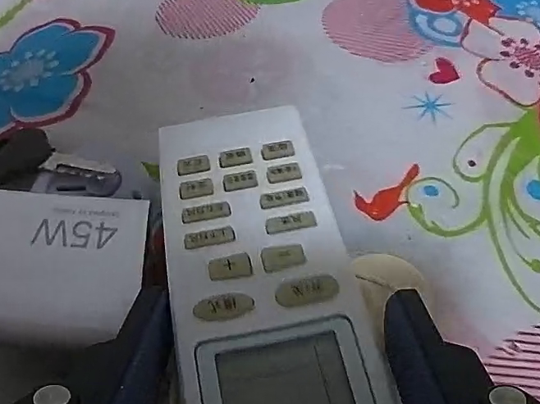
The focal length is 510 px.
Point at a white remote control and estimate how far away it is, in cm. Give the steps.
Location: (275, 317)
Opposite edges: (174, 350), (365, 312)
Apparent size = sqrt((365 - 174)^2 + (350 - 312)^2) = 195 px
Physical size: about 4.3 cm
Depth = focal length * physical size / apparent size = 510 * 4.3 / 195 = 11.2 cm
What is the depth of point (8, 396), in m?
0.116
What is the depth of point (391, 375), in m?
0.099
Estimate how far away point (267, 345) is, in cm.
10.4
